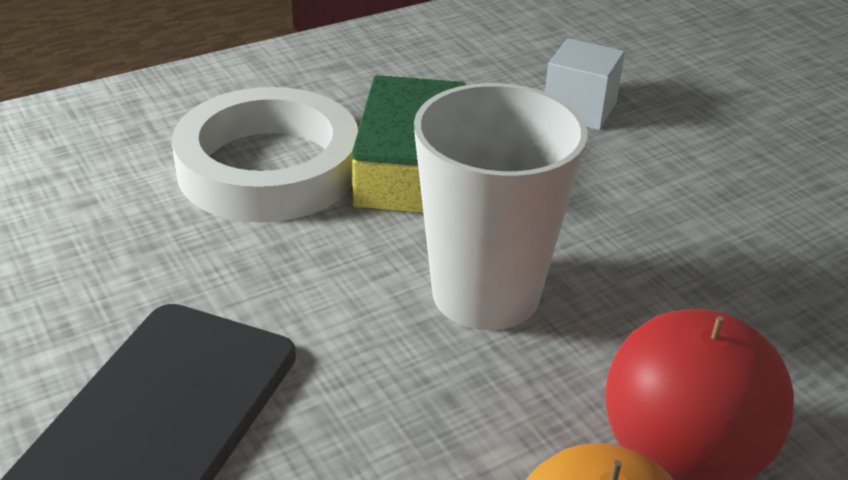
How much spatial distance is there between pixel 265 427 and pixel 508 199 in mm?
144

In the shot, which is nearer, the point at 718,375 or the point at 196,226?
the point at 718,375

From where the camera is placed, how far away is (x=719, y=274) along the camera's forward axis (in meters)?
0.534

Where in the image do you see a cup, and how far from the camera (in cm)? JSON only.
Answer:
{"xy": [491, 210], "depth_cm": 44.0}

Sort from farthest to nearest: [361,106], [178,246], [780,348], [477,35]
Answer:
[477,35]
[361,106]
[178,246]
[780,348]

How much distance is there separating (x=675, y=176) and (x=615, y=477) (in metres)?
0.297

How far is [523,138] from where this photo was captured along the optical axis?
0.494 m

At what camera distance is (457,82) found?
60.8cm

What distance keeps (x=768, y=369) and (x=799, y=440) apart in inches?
2.91

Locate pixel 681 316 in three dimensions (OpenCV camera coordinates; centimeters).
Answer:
(10.3, 3.1, 41.0)

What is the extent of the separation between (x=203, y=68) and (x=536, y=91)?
11.59 inches

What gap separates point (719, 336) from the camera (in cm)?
39.7

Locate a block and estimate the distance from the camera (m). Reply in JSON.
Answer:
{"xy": [586, 79], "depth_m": 0.625}

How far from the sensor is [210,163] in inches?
21.99

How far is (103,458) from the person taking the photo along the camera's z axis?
1.368 ft

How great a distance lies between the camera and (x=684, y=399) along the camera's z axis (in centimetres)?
38.4

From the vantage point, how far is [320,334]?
0.490 metres

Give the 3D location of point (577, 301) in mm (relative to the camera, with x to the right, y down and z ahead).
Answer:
(77, 31, 514)

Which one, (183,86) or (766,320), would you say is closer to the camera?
(766,320)
